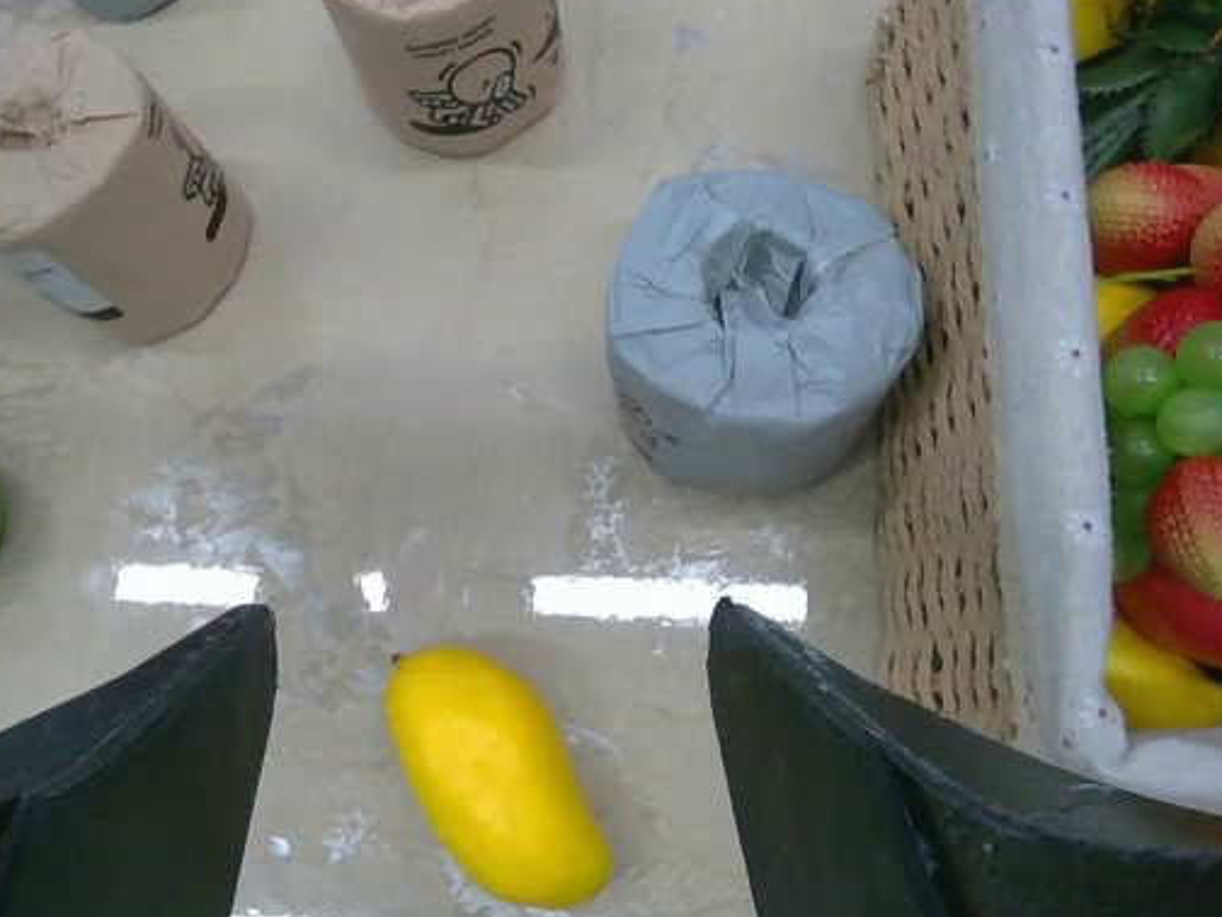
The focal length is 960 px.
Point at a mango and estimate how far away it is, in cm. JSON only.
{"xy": [500, 772], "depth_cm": 37.1}
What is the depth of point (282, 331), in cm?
49.3
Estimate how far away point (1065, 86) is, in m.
0.268
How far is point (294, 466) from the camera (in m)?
0.474
